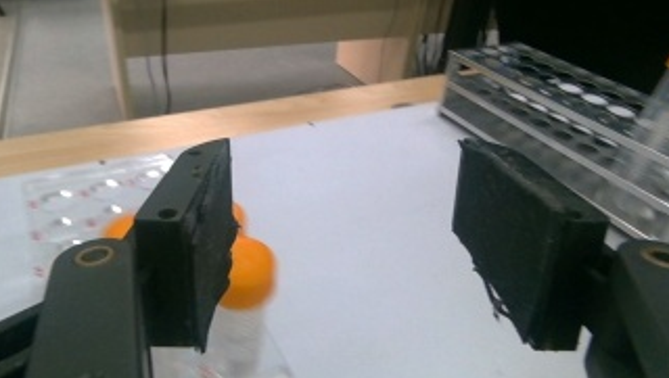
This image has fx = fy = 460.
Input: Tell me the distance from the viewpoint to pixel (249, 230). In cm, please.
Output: 32.4 cm
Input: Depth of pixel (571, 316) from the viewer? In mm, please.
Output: 80 mm
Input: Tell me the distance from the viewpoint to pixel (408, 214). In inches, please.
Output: 14.3 in
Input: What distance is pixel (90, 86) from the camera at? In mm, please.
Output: 1947 mm
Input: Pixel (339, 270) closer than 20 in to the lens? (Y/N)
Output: Y
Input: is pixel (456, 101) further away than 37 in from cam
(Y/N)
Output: N
